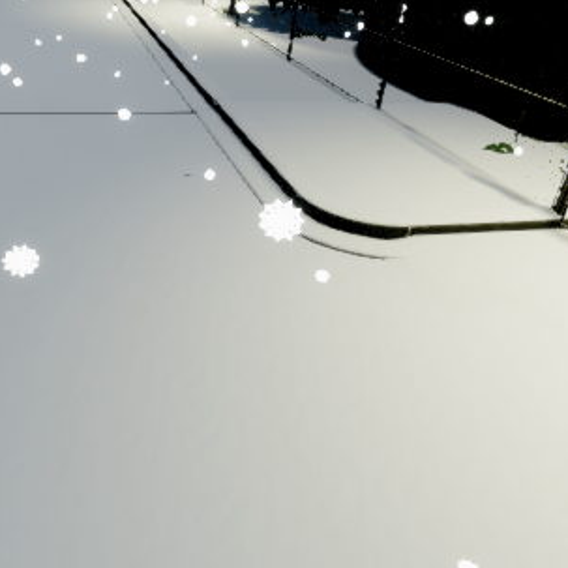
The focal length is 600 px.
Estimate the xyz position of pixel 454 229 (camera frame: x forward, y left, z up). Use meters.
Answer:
(7.82, -2.08, 0.71)

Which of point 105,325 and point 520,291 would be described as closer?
point 105,325

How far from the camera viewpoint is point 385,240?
24.7ft

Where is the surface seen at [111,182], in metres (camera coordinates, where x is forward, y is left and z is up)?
(8.06, 2.43, 1.43)

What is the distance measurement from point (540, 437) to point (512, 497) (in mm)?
756

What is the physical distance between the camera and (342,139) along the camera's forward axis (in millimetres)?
10121

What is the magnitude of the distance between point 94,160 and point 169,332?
172 inches

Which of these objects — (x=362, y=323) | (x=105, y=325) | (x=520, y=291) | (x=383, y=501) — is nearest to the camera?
(x=383, y=501)

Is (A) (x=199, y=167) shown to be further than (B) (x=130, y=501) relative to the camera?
Yes

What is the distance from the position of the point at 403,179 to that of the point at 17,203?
5374 mm

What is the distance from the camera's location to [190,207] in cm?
775

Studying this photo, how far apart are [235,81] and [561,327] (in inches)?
402

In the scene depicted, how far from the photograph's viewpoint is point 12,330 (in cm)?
511

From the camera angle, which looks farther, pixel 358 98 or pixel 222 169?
pixel 358 98

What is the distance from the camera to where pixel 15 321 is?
17.1 feet

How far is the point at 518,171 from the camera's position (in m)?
9.79

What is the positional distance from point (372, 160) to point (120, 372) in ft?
19.2

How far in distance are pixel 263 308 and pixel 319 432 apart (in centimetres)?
162

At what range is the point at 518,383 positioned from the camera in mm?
5654

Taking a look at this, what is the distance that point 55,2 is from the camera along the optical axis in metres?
21.4

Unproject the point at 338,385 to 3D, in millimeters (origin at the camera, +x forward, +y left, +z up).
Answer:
(5223, -424, -828)

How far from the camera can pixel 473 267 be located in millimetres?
7157

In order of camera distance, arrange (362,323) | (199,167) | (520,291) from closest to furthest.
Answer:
(362,323), (520,291), (199,167)
